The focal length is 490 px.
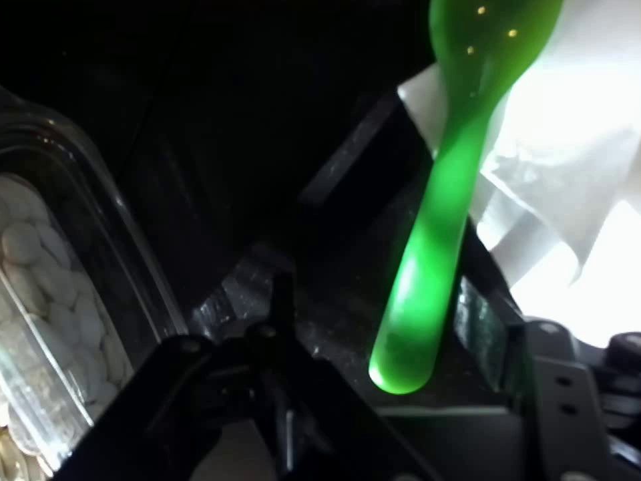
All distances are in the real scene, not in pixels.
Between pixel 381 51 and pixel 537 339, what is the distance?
8.7 cm

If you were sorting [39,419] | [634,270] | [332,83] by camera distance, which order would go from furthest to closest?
[634,270]
[332,83]
[39,419]

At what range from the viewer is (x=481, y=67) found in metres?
0.130

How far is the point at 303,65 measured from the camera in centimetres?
14.2

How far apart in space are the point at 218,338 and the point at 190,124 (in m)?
0.076

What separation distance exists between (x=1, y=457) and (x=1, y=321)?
0.150ft

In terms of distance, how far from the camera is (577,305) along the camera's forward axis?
172 millimetres

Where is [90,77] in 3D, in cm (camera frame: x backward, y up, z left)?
(-14.3, 4.9, 6.9)

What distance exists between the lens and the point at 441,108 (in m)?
0.147

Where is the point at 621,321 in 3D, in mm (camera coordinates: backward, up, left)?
(-174, -28, -102)

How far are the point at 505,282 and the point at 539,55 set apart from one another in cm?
7.1

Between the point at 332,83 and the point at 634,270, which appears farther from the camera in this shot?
the point at 634,270

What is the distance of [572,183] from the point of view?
15.5 cm

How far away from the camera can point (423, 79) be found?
0.471 ft

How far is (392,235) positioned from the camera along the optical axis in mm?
162

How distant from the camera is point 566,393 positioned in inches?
3.75

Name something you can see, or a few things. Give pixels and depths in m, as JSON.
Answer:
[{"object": "green spoon", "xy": [434, 267], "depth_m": 0.156}]

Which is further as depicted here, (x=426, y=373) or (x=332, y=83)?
(x=426, y=373)
